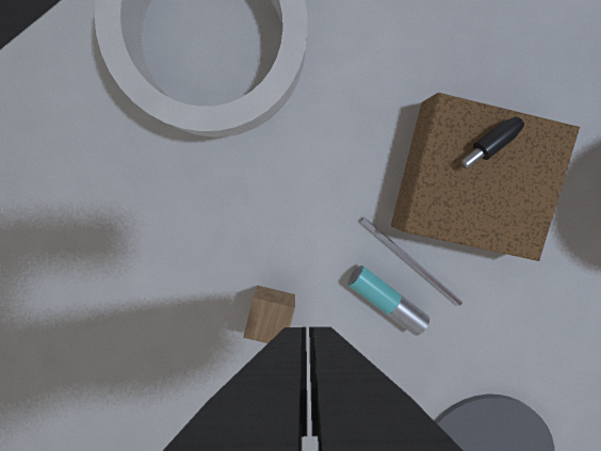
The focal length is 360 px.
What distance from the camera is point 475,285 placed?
214 mm

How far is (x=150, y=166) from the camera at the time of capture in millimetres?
201

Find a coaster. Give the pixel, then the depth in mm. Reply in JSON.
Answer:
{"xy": [501, 437], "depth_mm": 223}

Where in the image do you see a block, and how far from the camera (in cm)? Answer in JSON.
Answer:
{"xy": [269, 313], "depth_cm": 19.0}

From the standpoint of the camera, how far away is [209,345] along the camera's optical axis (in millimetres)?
215

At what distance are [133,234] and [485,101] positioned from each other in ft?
0.699

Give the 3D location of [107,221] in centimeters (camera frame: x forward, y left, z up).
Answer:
(20.5, 10.9, 0.2)

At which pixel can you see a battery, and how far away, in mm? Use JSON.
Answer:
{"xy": [388, 301], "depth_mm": 199}

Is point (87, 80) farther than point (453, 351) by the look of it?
No

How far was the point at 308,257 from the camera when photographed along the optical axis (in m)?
0.210

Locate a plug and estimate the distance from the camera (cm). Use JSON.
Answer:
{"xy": [493, 141], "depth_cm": 16.8}

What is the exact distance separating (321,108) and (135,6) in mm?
105

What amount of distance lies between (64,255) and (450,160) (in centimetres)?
21.7

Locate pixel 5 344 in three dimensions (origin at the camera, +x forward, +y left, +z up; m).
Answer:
(0.213, 0.172, -0.070)

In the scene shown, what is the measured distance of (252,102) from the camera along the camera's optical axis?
0.175m

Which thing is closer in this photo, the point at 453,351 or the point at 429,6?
the point at 429,6

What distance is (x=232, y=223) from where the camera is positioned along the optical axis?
20.6cm

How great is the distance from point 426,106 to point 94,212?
192 mm

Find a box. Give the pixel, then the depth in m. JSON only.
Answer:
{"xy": [486, 190], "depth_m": 0.182}

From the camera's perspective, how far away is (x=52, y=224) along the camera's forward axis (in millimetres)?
204

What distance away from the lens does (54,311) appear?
211 millimetres
